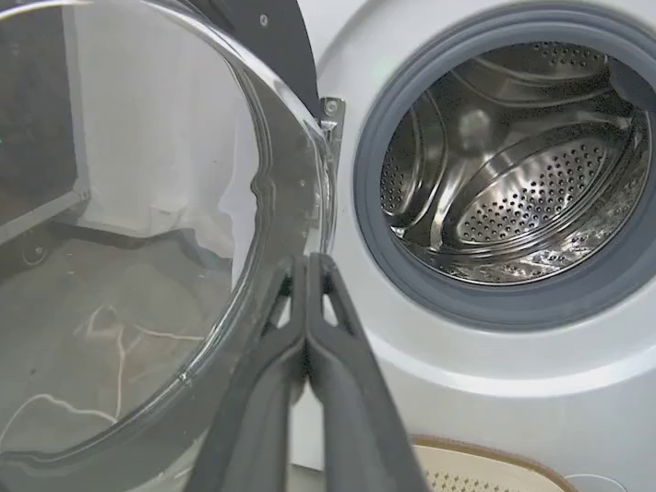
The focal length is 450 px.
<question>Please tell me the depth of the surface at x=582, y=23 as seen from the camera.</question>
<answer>The camera is 39.0 centimeters from the surface at x=582, y=23.</answer>
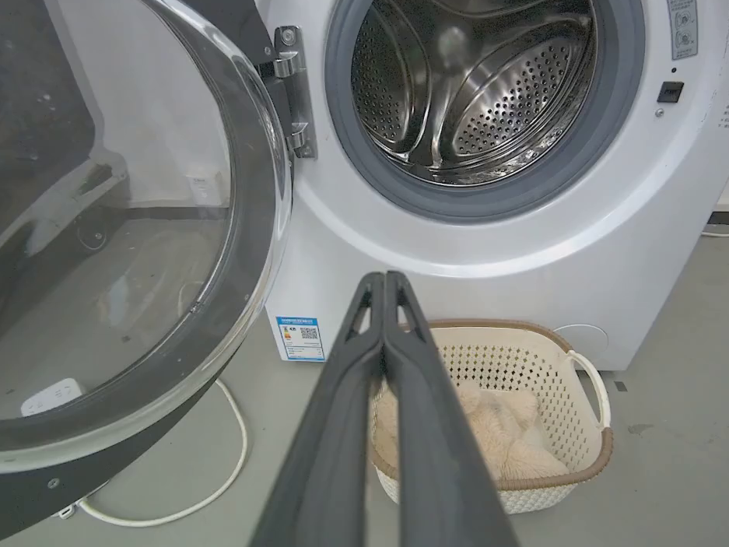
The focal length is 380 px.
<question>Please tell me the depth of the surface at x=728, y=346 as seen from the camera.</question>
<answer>The camera is 67.5 centimeters from the surface at x=728, y=346.</answer>
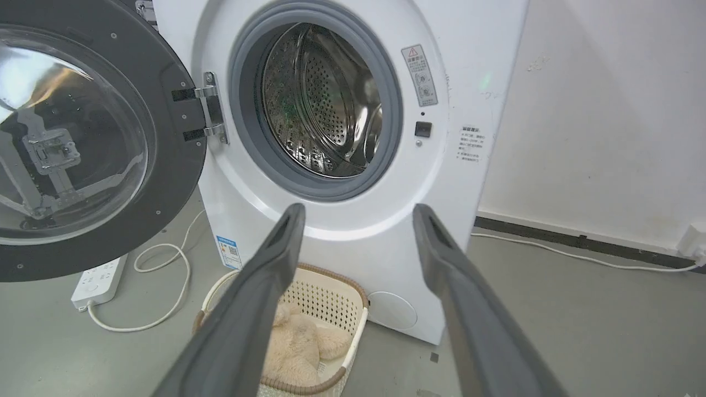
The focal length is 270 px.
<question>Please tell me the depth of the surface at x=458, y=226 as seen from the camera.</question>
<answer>The camera is 42.3 centimeters from the surface at x=458, y=226.</answer>
